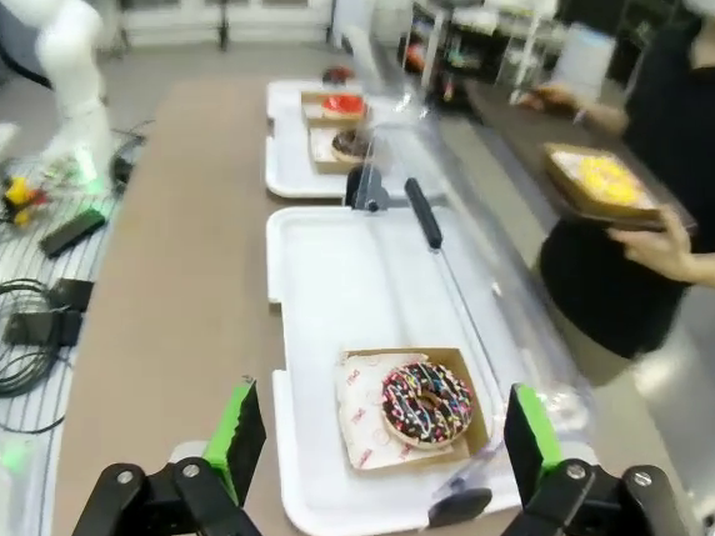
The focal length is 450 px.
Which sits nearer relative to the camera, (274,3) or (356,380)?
(356,380)

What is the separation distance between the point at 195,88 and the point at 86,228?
43.9 centimetres

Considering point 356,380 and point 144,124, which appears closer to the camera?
point 356,380

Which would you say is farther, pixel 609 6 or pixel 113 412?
pixel 609 6

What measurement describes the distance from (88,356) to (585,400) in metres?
0.523

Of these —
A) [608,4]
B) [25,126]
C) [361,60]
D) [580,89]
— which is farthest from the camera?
[608,4]

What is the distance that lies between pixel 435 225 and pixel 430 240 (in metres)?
0.016

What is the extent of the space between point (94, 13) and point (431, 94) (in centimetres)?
288.3

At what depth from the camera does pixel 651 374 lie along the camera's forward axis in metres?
1.635

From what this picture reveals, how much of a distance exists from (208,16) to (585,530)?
4.649m

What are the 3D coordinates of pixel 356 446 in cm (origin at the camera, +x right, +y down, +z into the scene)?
(-0.1, 17.7, 42.5)

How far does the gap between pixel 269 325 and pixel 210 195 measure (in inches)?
11.12

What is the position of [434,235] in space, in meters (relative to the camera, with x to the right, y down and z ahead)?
(0.063, -0.027, 0.369)

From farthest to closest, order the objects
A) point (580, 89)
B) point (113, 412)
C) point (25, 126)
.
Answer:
point (580, 89) > point (25, 126) > point (113, 412)

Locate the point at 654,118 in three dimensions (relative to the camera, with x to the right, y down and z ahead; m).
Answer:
(0.482, -0.244, 0.596)

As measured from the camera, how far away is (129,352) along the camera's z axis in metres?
0.478

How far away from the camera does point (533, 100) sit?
0.739 metres

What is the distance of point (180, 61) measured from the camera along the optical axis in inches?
134.78

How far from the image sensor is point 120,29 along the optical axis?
3517mm

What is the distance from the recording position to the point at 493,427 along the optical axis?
45.3 centimetres

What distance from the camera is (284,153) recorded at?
0.800 meters

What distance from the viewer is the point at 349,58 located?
148.21 inches

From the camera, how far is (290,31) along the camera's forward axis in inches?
157.53
